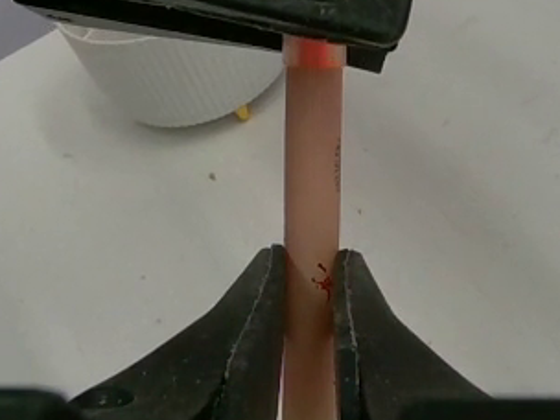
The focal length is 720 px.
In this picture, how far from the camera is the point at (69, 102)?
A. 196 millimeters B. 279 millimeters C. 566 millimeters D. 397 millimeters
C
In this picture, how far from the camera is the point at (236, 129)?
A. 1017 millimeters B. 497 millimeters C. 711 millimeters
B
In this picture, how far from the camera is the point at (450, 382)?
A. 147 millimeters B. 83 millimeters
B
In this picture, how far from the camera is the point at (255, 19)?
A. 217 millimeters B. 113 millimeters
B
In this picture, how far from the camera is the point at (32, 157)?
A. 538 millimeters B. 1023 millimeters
A
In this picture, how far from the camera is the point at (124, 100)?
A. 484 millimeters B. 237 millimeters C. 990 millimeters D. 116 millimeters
A
